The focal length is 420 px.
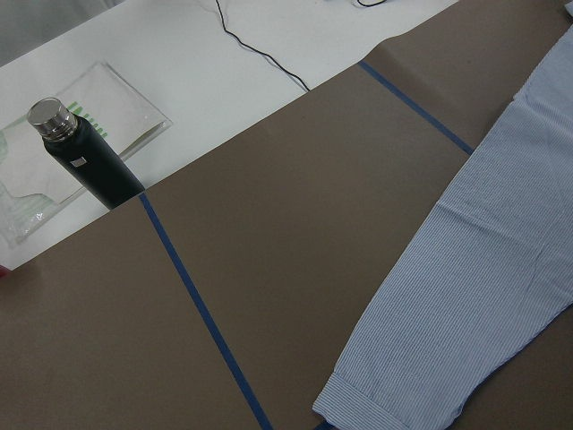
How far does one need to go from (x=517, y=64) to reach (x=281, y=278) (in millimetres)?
471

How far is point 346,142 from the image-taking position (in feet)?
1.951

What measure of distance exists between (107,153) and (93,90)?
1.257 feet

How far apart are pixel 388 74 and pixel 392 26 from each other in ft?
0.910

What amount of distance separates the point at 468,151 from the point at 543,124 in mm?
104

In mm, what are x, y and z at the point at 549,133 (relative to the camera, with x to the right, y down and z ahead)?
(342, -110, 542)

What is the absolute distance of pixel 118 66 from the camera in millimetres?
942

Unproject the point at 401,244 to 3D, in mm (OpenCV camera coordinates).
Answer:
(139, 32, 507)

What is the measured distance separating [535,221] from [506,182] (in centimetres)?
6.1

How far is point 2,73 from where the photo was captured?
100.7 centimetres

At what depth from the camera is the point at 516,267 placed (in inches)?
18.47

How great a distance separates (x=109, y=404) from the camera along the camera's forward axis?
470 mm

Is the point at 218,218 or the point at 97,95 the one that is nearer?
the point at 218,218

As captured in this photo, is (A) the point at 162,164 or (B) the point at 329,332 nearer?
(B) the point at 329,332

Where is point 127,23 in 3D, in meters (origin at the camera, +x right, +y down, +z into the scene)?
(-0.391, -0.476, 1.021)

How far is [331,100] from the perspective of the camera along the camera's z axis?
0.639m

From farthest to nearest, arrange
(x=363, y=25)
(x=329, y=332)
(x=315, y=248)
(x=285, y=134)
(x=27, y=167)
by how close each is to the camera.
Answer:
1. (x=363, y=25)
2. (x=27, y=167)
3. (x=285, y=134)
4. (x=315, y=248)
5. (x=329, y=332)

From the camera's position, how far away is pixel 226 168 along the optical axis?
609mm

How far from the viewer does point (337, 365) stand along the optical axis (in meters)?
0.451

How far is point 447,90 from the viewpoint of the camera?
2.007 ft

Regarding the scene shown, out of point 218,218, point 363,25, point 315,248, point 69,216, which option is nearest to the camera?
point 315,248

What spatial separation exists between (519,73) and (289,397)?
1.794 feet

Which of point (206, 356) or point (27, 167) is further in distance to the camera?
point (27, 167)
